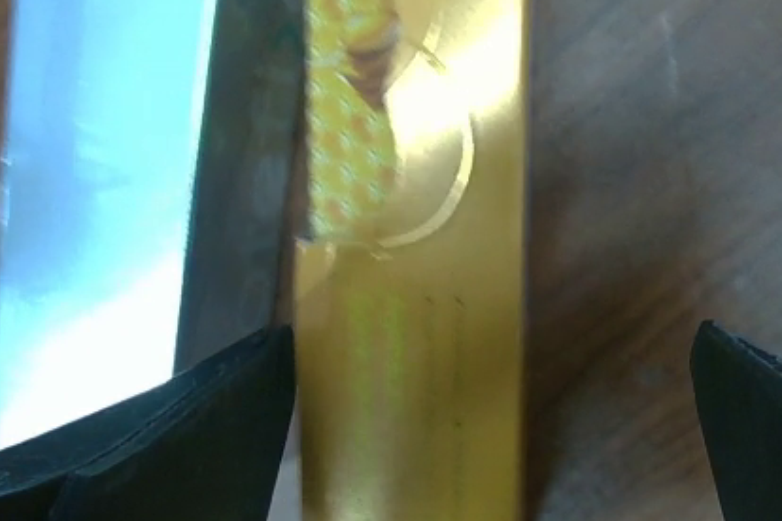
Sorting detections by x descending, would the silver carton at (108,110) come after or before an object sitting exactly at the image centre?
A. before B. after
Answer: B
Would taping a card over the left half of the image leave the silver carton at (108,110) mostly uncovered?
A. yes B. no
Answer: B
